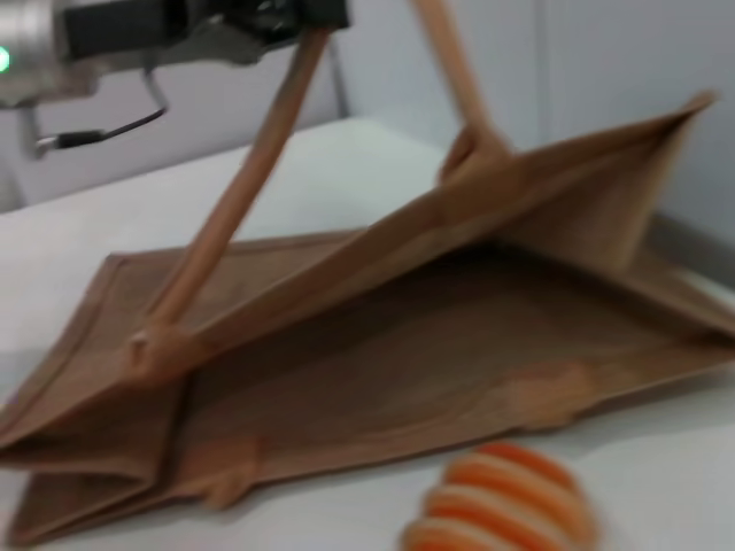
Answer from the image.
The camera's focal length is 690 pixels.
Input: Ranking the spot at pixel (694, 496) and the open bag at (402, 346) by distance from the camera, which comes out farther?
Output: the open bag at (402, 346)
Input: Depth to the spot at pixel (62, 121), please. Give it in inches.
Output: 31.3 in
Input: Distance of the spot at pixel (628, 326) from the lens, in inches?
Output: 15.4 in
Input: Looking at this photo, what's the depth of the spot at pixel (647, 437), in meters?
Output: 0.327 m
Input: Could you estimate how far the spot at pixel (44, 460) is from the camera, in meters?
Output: 0.342 m
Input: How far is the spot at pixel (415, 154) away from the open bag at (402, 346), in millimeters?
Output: 375 mm
